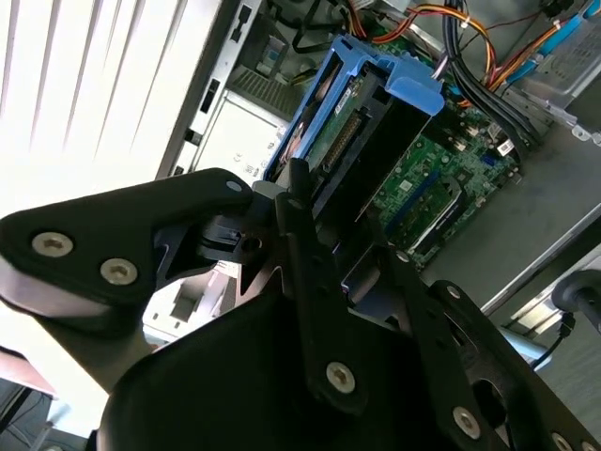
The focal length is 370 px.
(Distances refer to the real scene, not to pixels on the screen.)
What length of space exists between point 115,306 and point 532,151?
1.629 feet

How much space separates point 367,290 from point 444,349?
3.8cm

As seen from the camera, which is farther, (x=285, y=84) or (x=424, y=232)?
(x=424, y=232)

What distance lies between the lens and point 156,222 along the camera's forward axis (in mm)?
84

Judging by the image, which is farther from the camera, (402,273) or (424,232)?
(424,232)

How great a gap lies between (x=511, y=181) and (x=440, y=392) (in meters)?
0.448

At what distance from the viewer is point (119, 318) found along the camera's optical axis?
6.6cm

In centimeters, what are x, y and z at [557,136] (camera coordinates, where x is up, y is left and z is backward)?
(9.8, -29.1, -41.5)

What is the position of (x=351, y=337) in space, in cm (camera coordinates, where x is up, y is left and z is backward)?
(-2.3, -1.1, -7.6)

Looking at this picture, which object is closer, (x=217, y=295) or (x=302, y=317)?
(x=302, y=317)

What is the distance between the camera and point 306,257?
92 mm

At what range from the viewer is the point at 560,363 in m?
1.922

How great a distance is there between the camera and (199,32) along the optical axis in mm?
404

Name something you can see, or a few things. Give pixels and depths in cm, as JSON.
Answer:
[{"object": "motherboard", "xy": [442, 179], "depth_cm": 43.3}, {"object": "disk", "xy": [367, 142], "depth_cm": 12.6}]

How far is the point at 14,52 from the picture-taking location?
0.421 m

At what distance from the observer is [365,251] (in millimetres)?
130

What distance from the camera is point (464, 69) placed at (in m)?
0.339

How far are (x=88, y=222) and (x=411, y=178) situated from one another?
43.1 cm
